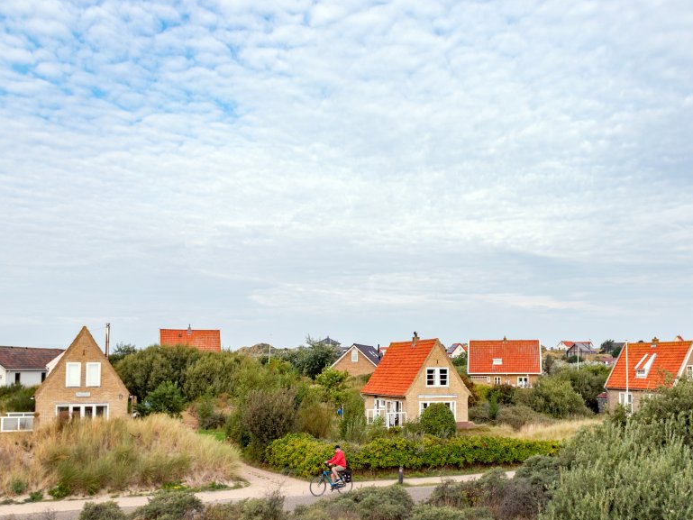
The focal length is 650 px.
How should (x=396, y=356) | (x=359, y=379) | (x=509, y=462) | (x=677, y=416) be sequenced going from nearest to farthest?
(x=677, y=416) < (x=509, y=462) < (x=396, y=356) < (x=359, y=379)

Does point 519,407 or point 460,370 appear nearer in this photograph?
point 519,407

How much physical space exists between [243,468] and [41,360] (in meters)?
32.2

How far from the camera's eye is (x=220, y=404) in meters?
41.2

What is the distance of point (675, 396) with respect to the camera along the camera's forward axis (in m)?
10.2

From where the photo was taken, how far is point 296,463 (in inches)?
892

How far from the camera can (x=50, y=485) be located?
18551 mm

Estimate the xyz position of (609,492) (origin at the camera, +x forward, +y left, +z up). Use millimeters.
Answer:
(6791, -2815, -2492)

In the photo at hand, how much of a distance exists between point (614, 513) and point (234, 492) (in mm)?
14332

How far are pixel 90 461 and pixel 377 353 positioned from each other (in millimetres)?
56707

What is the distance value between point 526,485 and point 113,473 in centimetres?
1191

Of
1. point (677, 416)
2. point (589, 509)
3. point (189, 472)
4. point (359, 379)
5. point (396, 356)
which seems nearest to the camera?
point (589, 509)

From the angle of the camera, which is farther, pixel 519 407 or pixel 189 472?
pixel 519 407

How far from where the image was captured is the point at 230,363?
4533 cm

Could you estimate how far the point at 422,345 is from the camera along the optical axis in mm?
37550

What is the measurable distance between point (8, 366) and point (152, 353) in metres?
9.66

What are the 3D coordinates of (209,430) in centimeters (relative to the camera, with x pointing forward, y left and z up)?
(3382, 707, -885)

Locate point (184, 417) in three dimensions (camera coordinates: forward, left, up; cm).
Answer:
(3687, 911, -892)

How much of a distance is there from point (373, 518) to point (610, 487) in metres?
6.29

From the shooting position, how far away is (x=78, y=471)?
739 inches

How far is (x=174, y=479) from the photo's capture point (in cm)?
1996

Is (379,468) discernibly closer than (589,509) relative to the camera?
No

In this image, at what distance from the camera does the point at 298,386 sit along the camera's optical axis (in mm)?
30682
